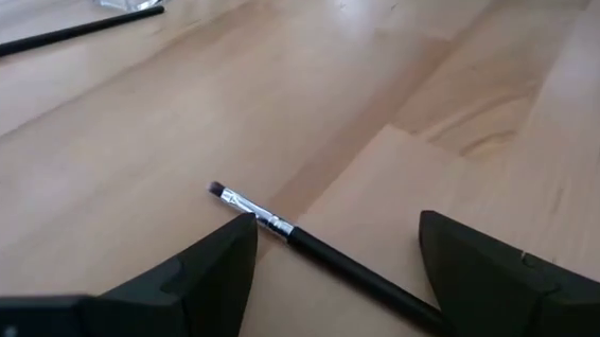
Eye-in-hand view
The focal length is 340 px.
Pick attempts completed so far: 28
How far off is the point at column 53, row 237 from whoever took this picture?
11.1 cm, roughly.

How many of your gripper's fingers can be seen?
Two of my gripper's fingers can be seen.

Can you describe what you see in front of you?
I see a light wooden surface with a slim brush lying on it, which has a black handle, a silver metal collar and a small dark tip. My two dark gripper fingers are at the bottom of the view. Part of another thin black stick and a bit of something shiny and clear are at the top left.

Figure out whether the table at column 126, row 125 or the point at column 224, row 308 is nearer the camera.
Closer: the point at column 224, row 308

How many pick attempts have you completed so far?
I have completed 28 pick attempts so far.

Depth reading at the point at column 312, row 116?
About 13.5 cm.

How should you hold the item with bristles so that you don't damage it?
Grip it gently by the handle and keep the bristles from being pressed or bent.

Give me the direct distance from the point at column 224, row 308 to the point at column 201, row 194.
Approximately 4.8 cm.

